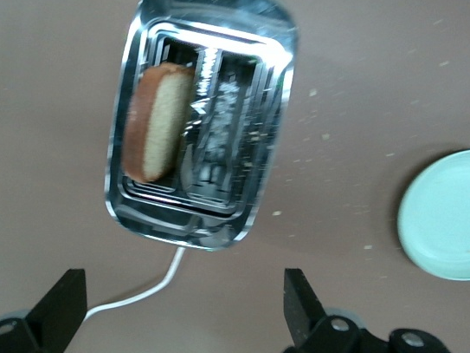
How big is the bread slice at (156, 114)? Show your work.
Physical span ~ 10.4 cm
Endpoints: (141, 181), (169, 63)
Span in the image = sqrt((169 - 141)**2 + (181 - 63)**2) = 121 px
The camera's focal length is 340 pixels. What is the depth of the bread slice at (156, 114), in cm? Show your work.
Depth = focal length * physical span / span in the image = 340 * 10.4 / 121 = 29.2 cm
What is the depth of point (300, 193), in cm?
50.1
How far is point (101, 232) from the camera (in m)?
0.526
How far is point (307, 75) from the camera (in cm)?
47.0
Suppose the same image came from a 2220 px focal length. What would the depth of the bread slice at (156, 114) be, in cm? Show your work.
Depth = focal length * physical span / span in the image = 2220 * 10.4 / 121 = 190.8 cm
